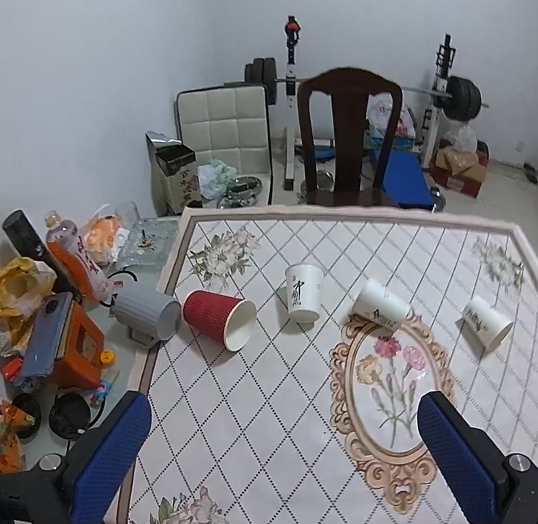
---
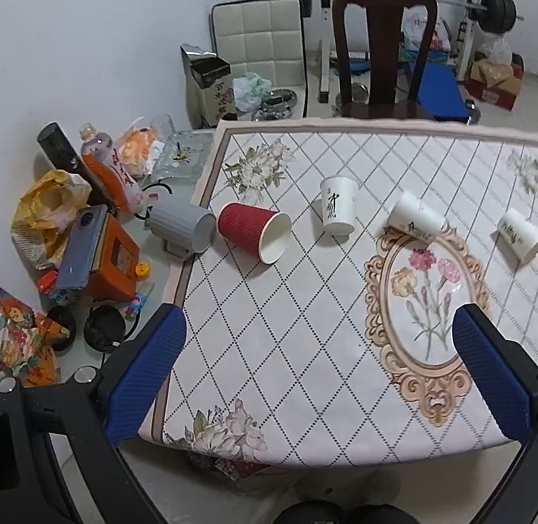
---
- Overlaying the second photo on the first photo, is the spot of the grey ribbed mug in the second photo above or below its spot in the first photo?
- above
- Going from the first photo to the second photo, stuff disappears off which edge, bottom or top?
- top
